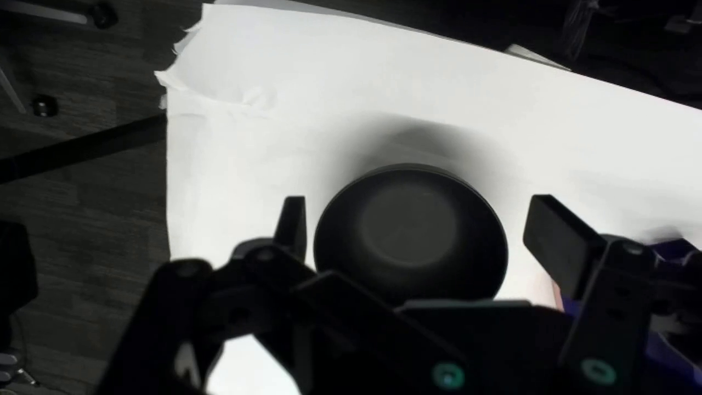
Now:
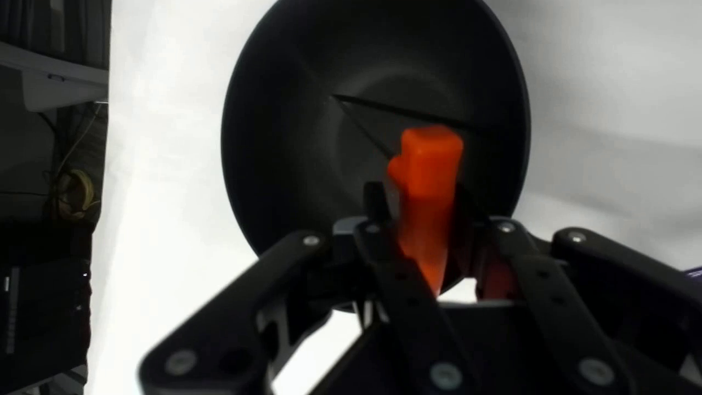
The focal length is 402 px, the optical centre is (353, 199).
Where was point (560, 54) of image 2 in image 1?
[505, 174]
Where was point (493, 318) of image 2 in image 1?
on the gripper
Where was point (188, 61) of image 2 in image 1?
[204, 164]
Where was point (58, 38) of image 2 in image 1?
out of view
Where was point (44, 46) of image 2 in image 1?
out of view
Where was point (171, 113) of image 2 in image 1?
[193, 205]
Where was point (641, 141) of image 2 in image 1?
hidden
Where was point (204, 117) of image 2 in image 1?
[229, 208]
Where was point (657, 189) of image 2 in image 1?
hidden
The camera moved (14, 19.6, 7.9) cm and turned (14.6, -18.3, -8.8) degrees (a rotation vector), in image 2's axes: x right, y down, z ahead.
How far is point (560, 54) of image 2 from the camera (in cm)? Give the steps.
Same point in image 1: (505, 174)
Lens distortion: small
With the camera's turn undone = (505, 174) rotated by (-14.6, 18.3, 8.8) degrees = (680, 325)
Parallax in y = 325 - 54 = 271 px
Pixels from centre = 325 - 199 = 126 px
Depth = (focal length * move down - pixels from centre * move ahead) / parallax = (402 * 19.6 - 126 * 7.9) / 271 = (7879.2 - 995.4) / 271 = 6883.8 / 271 = 25.4 cm
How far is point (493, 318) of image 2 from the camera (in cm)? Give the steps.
Same point in image 1: it moves with the camera, so can't triangulate
Depth ≈ 9.2 cm
